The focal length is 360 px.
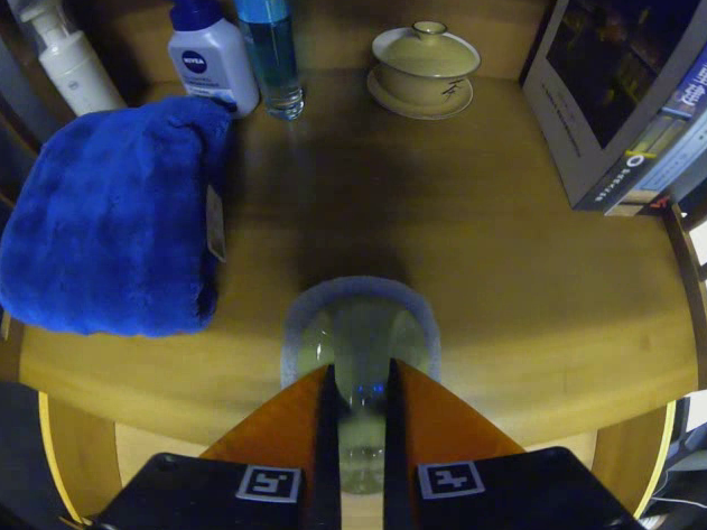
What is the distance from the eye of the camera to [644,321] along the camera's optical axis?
17.7cm

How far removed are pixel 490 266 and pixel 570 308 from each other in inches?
2.39

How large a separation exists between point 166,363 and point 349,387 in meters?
0.119

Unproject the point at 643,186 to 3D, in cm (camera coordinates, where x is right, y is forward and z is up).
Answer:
(19.2, 17.5, 5.0)

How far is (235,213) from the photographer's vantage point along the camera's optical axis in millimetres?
227

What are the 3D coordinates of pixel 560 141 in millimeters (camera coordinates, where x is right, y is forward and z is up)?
(155, 221, 100)

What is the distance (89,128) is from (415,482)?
293 millimetres

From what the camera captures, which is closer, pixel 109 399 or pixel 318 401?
pixel 318 401

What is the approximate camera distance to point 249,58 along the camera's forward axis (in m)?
0.223

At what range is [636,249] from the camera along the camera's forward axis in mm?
197

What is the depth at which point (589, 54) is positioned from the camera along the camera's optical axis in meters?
0.161

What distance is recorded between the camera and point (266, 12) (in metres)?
0.168

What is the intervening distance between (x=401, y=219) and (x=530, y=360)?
126mm

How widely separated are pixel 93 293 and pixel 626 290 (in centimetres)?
31.8

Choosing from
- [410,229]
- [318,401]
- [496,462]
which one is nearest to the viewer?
[496,462]

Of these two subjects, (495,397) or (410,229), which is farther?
(410,229)

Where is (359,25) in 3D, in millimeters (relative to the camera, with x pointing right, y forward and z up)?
(4, 248, 238)

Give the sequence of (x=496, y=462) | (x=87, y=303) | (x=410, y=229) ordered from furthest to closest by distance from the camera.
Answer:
(x=410, y=229), (x=87, y=303), (x=496, y=462)

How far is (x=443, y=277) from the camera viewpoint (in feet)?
0.669

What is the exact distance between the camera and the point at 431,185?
230 mm

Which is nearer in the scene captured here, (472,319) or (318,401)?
(318,401)

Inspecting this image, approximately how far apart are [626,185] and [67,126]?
1.328 feet

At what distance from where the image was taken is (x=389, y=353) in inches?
5.94
